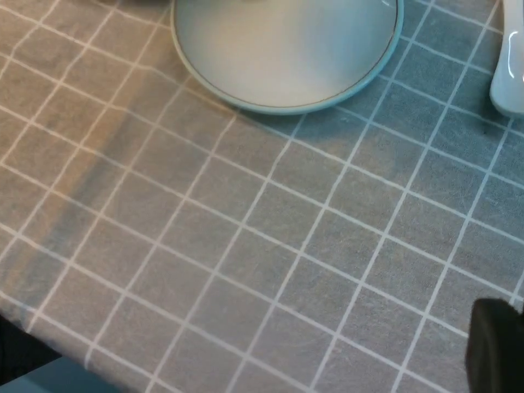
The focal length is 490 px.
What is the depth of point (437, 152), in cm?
37.3
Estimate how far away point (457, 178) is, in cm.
36.6
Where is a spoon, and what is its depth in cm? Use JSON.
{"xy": [517, 91], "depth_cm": 36.5}
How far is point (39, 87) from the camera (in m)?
0.398
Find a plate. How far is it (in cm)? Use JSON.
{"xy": [284, 55], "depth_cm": 39.5}
